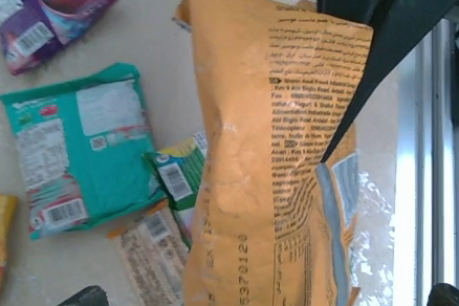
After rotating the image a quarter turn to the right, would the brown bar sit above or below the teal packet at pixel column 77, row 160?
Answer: below
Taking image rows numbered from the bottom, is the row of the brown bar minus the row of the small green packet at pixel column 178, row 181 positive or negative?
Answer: negative
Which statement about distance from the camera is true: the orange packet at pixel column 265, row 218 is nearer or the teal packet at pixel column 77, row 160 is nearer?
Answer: the orange packet is nearer
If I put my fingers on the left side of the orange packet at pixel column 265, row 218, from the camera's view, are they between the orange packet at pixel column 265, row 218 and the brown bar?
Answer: yes
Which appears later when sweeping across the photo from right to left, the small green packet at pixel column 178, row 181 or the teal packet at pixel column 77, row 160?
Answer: the teal packet
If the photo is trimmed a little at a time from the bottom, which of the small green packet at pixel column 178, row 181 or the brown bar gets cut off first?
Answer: the brown bar
